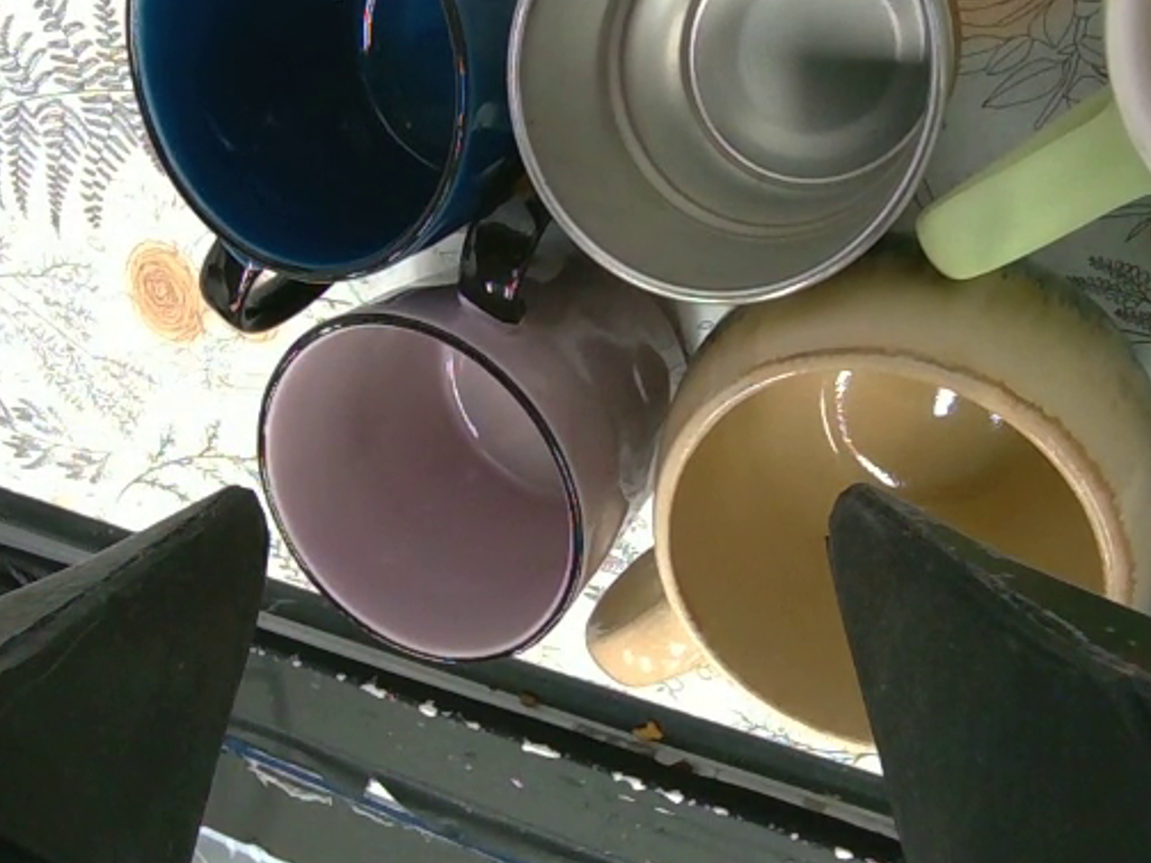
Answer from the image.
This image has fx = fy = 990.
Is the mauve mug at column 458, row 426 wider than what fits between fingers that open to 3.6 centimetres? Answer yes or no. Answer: Yes.
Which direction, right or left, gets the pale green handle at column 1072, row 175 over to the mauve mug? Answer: Left.
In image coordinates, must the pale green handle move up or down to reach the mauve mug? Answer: Down.
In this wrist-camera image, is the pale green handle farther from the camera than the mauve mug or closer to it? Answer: Closer.
